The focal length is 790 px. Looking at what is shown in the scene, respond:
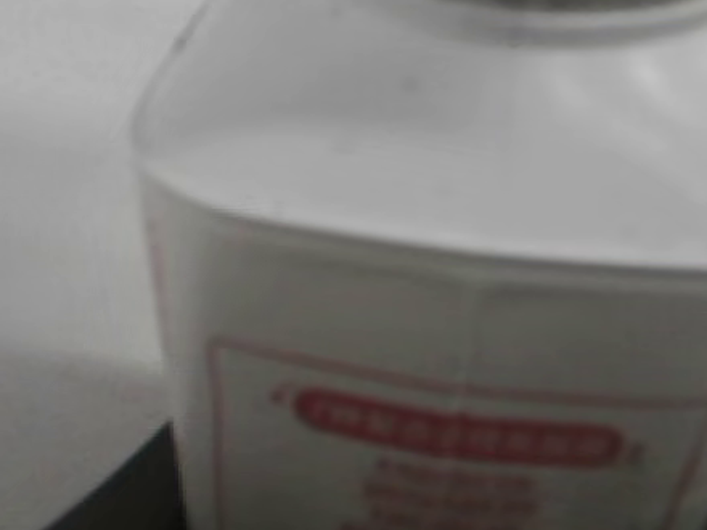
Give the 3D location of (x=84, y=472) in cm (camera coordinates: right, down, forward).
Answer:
(-5.0, 3.9, 15.6)

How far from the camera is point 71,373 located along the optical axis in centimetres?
17.0

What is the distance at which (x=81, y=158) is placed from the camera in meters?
0.215

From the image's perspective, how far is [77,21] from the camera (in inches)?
10.29

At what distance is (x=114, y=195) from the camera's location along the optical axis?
207 mm

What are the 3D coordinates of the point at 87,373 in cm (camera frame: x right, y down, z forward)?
(-5.5, 2.2, 17.0)

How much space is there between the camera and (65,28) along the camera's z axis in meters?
0.258

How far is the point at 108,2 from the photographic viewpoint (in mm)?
273

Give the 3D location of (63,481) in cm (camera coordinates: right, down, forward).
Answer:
(-5.3, 3.9, 15.4)

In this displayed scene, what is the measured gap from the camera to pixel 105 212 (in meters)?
0.202

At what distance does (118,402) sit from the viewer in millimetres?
167

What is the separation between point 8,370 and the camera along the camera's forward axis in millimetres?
168
